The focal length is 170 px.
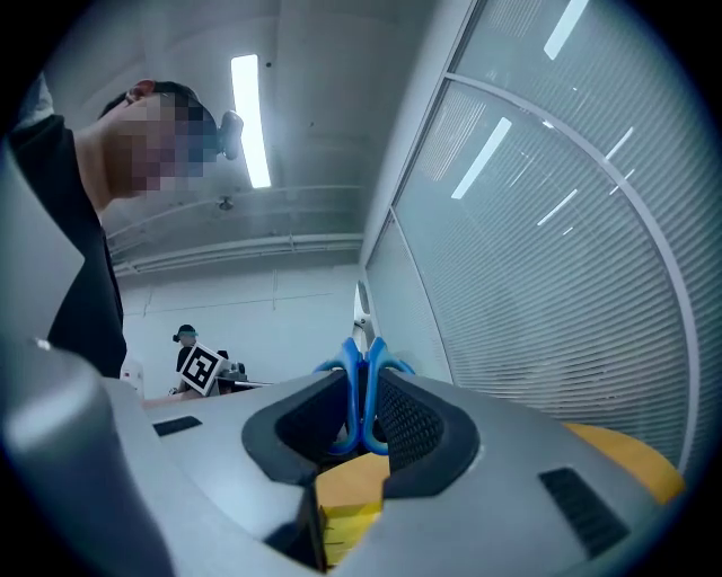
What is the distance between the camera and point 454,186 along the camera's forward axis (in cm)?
77.4

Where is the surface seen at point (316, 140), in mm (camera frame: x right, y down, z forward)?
(-567, -1830, 1687)

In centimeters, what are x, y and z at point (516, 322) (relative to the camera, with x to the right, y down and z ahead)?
(62.0, 14.2, 54.2)

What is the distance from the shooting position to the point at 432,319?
1.064 metres

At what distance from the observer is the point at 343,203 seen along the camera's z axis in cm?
244.0

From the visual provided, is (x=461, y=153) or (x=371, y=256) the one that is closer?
(x=461, y=153)

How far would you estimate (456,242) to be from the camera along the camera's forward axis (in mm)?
835

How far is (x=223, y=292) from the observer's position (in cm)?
211.0

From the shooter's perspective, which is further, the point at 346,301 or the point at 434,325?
the point at 346,301

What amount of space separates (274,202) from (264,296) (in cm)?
139.2

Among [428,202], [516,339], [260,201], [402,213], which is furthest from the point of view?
[260,201]

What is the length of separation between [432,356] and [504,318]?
62.6cm

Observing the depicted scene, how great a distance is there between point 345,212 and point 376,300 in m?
1.428

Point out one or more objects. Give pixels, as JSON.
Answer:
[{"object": "scissors", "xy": [360, 358]}]

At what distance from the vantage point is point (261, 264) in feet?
7.924

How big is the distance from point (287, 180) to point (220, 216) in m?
1.116

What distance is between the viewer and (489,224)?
625 millimetres

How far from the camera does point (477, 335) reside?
0.743m
